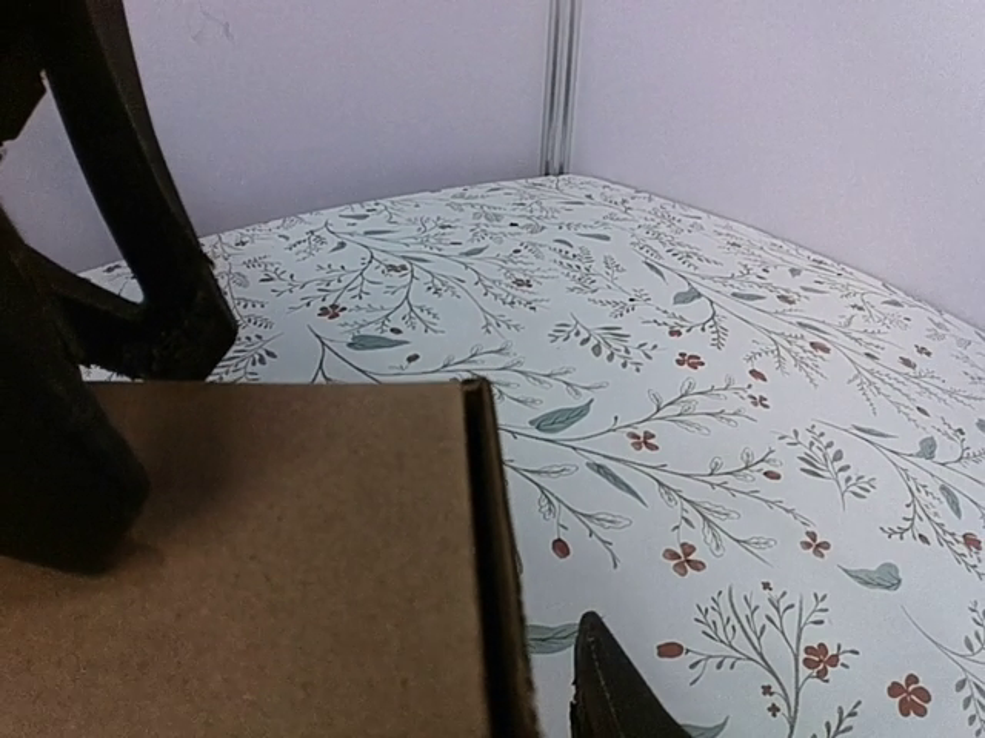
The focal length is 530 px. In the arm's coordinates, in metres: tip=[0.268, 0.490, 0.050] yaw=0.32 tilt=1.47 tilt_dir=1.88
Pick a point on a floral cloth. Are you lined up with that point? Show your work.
Floral cloth: pixel (744, 426)
Going straight down, the gripper lands at: (501, 636)
Gap right in the picture: about 0.116 m
Gap up in the picture: about 0.122 m
Picture right, in the arm's axes = (cos(yaw), sin(yaw)) = (cos(0.32), sin(0.32)) = (0.949, 0.315)
Picture up, in the arm's axes = (-sin(yaw), cos(yaw)) = (-0.315, 0.949)
Move = gap right * picture right + gap up * picture up = 0.116 * (0.949, 0.315) + 0.122 * (-0.315, 0.949) = (0.072, 0.152) m
Target = tip + move = (0.268, 0.490) + (0.072, 0.152) = (0.340, 0.642) m
Length of the move = sqrt(0.072^2 + 0.152^2) = 0.168 m
Lined up (within 0.02 m)? 0.168 >= 0.02, so no
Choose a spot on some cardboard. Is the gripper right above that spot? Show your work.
Cardboard: pixel (313, 580)
Going straight down, the gripper lands at: (501, 636)
Gap right in the picture: about -0.017 m
Gap up in the picture: about -0.029 m (measured in the arm's xy plane; from this camera angle, the point appears above the landing spot)
Picture right, in the arm's axes = (cos(yaw), sin(yaw)) = (cos(0.32), sin(0.32)) = (0.949, 0.315)
Picture up, in the arm's axes = (-sin(yaw), cos(yaw)) = (-0.315, 0.949)
Move = gap right * picture right + gap up * picture up = -0.017 * (0.949, 0.315) + (-0.029) * (-0.315, 0.949) = (-0.007, -0.033) m
Target = tip + move = (0.268, 0.490) + (-0.007, -0.033) = (0.261, 0.457) m
Length of the move = sqrt((-0.007)^2 + (-0.033)^2) = 0.034 m
Lined up (within 0.02 m)? 0.034 >= 0.02, so no
